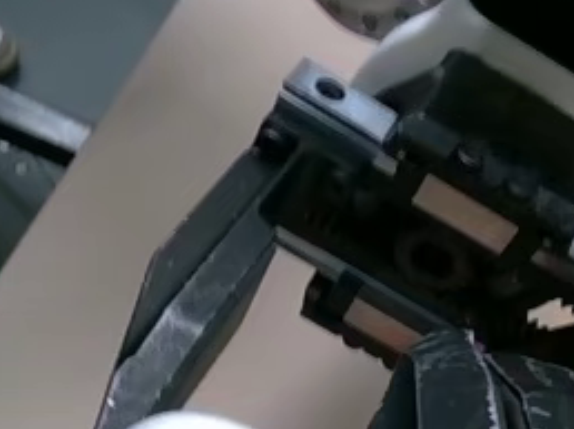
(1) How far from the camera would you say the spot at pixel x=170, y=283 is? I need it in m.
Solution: Depth: 0.146 m.
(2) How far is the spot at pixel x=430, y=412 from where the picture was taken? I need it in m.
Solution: Around 0.069 m.
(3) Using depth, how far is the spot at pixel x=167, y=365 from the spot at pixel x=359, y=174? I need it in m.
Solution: It's about 0.046 m.
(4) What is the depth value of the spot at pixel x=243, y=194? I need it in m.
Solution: Maybe 0.160 m.
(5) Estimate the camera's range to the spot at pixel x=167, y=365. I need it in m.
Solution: Roughly 0.137 m.
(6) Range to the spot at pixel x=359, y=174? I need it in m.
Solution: Around 0.154 m.
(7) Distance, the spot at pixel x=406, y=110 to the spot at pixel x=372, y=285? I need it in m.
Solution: Roughly 0.033 m.
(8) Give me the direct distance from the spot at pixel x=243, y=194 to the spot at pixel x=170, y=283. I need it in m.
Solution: It's about 0.023 m.
